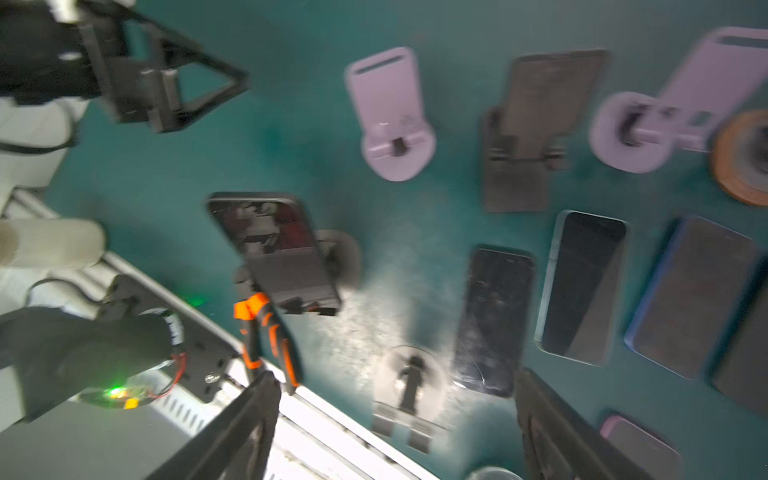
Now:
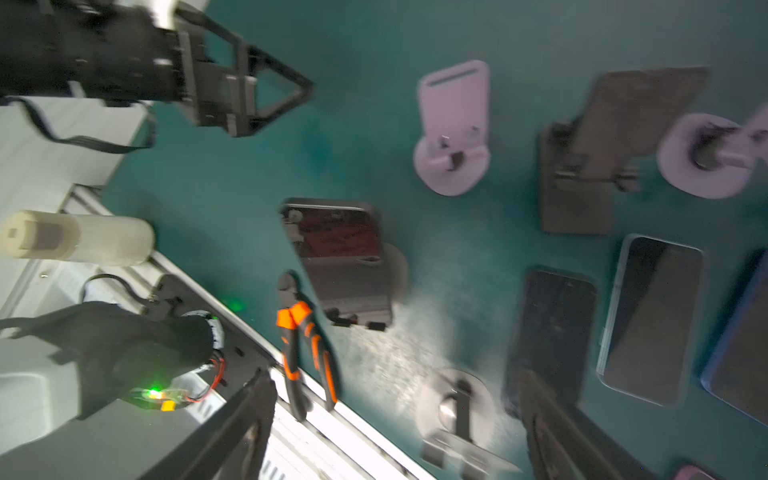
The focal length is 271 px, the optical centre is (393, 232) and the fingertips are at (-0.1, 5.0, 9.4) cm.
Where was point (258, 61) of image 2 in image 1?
[175, 54]
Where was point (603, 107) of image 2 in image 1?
[521, 90]
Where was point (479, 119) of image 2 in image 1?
[412, 105]
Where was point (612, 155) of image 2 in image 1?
[537, 135]
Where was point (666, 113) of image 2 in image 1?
[577, 94]
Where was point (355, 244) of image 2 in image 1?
[286, 235]
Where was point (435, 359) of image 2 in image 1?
[389, 338]
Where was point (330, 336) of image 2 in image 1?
[289, 324]
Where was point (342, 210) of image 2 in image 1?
[263, 202]
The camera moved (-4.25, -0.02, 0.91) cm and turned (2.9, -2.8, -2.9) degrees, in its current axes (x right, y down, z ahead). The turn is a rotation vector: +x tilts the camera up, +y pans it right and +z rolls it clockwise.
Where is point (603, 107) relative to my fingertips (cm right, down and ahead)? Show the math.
Same point in image 1: (521, 90)
Lens distortion: small
Without the rotation = (521, 90) rotated by (-2.9, 2.8, 2.9) degrees = (541, 111)
Disparity in x = 541 - 603 = -62 px
Pixels from centre = 541 - 393 = 148 px
Depth = (focal length * move right - pixels from centre * move ahead) / disparity = (271 * (-4.25) - 148 * 0.91) / (-62) = (-1151.75 - 134.68) / (-62) = -1286.43 / (-62) = 20.7 cm
Right of the camera: about 16.1 cm
Down from the camera: about -9.0 cm
Offset = (right, down, depth) - fingertips = (16.1, -9.0, 20.7) - (-0.1, 5.0, 9.4) = (16.2, -14.0, 11.3) cm
Would closing now pinch that exact spot? no
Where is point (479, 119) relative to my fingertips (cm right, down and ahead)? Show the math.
Same point in image 1: (412, 105)
Lens distortion: small
Without the rotation = (412, 105) rotated by (-2.9, 2.8, 2.9) degrees = (431, 122)
Disparity in x = 431 - 479 = -48 px
Pixels from centre = 431 - 393 = 38 px
Depth = (focal length * move right - pixels from centre * move ahead) / disparity = (271 * (-4.25) - 38 * 0.91) / (-48) = (-1151.75 - 34.58) / (-48) = -1186.33 / (-48) = 24.7 cm
Right of the camera: about 7.8 cm
Down from the camera: about -9.6 cm
Offset = (right, down, depth) - fingertips = (7.8, -9.6, 24.7) - (-0.1, 5.0, 9.4) = (7.9, -14.6, 15.3) cm
Would closing now pinch that exact spot? no
